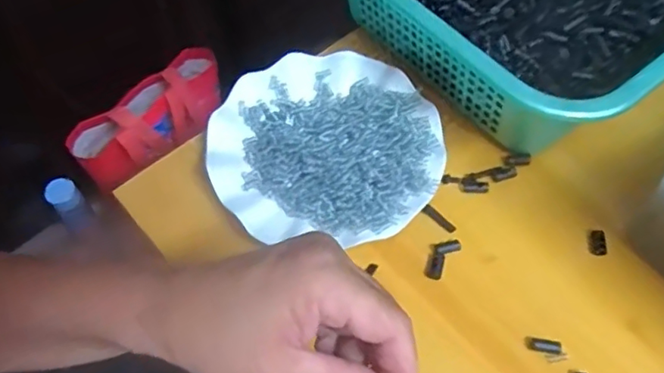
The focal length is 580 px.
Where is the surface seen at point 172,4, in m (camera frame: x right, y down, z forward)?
(-0.237, -0.270, 0.867)

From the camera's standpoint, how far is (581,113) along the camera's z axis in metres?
0.388

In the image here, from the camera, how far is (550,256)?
439 millimetres

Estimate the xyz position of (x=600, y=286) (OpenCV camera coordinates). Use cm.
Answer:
(19.5, 7.2, 42.5)

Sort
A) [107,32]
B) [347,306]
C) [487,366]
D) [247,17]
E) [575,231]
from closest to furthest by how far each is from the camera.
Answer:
[347,306]
[487,366]
[575,231]
[107,32]
[247,17]

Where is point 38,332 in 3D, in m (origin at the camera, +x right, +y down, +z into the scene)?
(-0.146, 0.073, 0.287)

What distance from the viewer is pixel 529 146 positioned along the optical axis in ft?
1.558

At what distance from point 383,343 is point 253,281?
6.6 centimetres

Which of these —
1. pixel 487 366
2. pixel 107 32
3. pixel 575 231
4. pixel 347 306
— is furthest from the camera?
pixel 107 32

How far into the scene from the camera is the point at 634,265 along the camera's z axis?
431 millimetres

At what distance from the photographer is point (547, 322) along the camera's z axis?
0.412 meters

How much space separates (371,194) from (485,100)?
0.117 metres

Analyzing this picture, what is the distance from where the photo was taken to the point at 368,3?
0.503m

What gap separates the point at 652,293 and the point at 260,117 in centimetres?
32.6

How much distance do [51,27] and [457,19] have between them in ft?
1.805

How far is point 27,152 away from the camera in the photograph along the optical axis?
88.5cm

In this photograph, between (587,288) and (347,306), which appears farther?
(587,288)

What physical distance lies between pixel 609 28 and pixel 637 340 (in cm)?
24.9

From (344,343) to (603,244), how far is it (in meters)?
0.245

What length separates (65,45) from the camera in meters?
0.803

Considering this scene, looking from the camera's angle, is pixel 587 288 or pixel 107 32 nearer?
pixel 587 288

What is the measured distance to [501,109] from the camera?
449 mm

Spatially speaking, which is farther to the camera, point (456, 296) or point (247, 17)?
point (247, 17)
